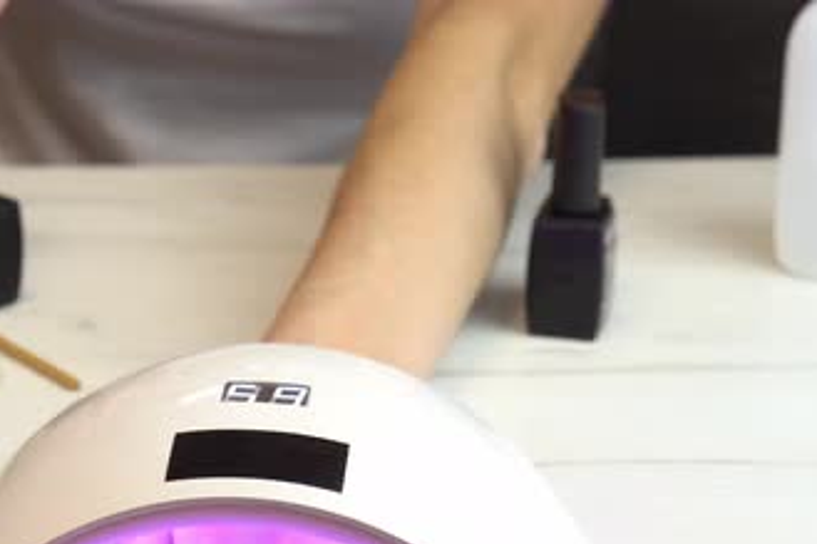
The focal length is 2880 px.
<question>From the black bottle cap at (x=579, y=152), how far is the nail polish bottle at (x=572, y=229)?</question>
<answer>approx. 0.027 m</answer>
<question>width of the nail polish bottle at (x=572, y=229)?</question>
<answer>approx. 0.028 m</answer>
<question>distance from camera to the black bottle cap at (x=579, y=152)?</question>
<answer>approx. 0.979 m</answer>
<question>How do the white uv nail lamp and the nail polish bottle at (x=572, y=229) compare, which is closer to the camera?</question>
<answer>the white uv nail lamp</answer>
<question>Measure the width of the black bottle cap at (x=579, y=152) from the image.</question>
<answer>approx. 0.015 m</answer>
